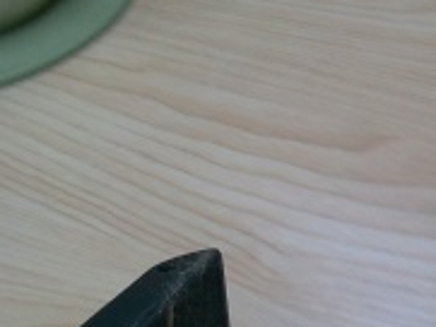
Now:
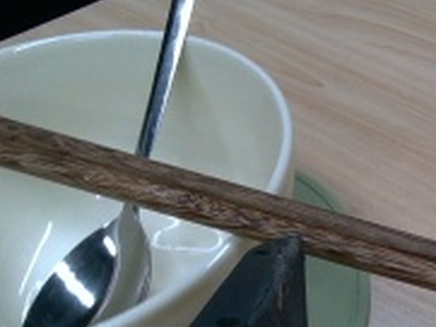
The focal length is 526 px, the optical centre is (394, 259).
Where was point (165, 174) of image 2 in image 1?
out of view
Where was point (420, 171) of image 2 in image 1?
out of view
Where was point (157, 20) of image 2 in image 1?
out of view
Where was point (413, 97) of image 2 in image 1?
out of view
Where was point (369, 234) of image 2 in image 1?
out of view
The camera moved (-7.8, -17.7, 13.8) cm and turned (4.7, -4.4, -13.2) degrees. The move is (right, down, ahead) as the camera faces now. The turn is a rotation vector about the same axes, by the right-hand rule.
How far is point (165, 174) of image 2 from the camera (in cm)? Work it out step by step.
In image 1: out of view, so can't triangulate
Estimated depth ≈ 10.0 cm
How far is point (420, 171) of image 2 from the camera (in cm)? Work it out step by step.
In image 1: out of view, so can't triangulate
Estimated depth ≈ 22.8 cm
